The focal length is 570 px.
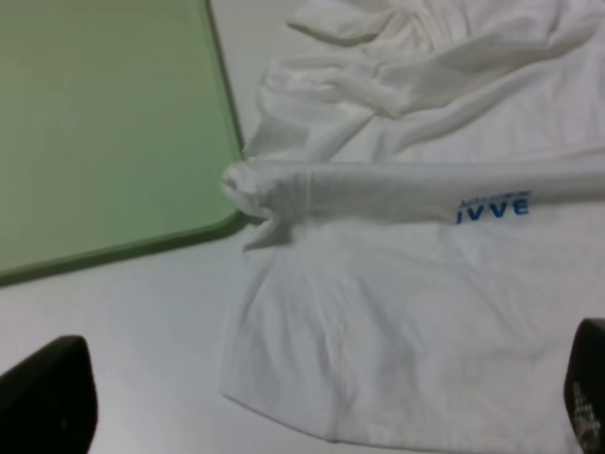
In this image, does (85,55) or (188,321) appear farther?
(85,55)

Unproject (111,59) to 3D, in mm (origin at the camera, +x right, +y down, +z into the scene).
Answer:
(-164, -142, 498)

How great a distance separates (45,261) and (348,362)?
21.6 cm

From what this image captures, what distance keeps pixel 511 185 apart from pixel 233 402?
239 mm

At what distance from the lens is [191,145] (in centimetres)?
44.9

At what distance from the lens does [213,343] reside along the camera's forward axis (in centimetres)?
36.8

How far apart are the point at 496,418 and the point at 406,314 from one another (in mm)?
81

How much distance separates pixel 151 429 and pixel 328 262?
0.153 m

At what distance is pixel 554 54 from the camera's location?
0.483m

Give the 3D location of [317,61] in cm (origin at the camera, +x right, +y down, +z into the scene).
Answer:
(1.3, -14.0, 49.3)

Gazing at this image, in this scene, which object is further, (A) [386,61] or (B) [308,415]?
(A) [386,61]

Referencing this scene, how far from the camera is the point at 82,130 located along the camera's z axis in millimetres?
456

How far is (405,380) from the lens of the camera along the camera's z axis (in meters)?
0.356

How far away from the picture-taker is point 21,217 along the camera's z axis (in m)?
0.414

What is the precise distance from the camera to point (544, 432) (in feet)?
1.130

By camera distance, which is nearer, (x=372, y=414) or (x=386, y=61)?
(x=372, y=414)

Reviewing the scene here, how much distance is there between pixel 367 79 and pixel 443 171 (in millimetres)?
123

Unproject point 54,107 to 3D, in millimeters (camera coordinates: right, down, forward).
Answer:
(-200, -95, 469)

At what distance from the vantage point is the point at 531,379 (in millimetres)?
359

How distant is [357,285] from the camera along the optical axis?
38.8 cm

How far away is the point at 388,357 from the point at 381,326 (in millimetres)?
21
